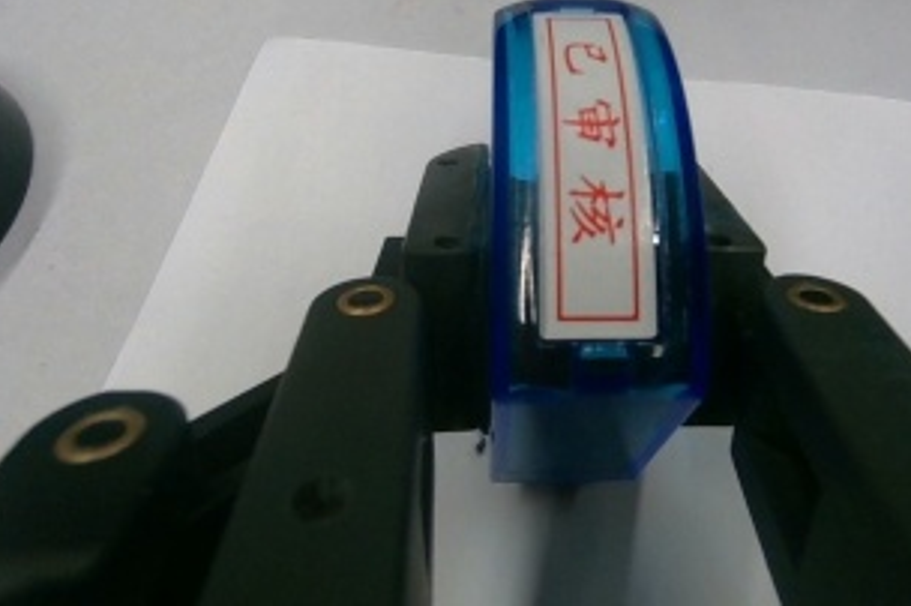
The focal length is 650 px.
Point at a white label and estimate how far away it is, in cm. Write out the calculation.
Pixel: (597, 268)
Edges: (540, 176), (648, 174)
Apparent size = √((648 - 540)² + (176 - 174)²) = 108 px
True size ≈ 1.3 cm
Distance = focal length · true size / apparent size = 650 · 1.3 / 108 = 7.8 cm
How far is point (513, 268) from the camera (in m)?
0.074
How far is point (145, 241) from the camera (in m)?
0.121
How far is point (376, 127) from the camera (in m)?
0.131
